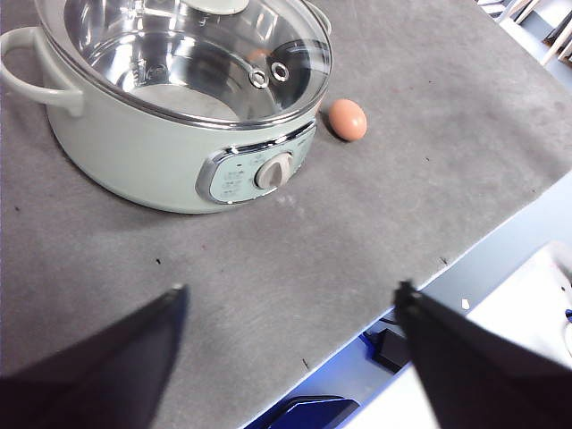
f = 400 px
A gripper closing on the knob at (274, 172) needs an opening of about 1.5 in.
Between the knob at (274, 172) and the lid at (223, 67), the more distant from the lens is the lid.
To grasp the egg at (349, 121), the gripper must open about 1.9 in.
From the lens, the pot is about 18.0 in away.
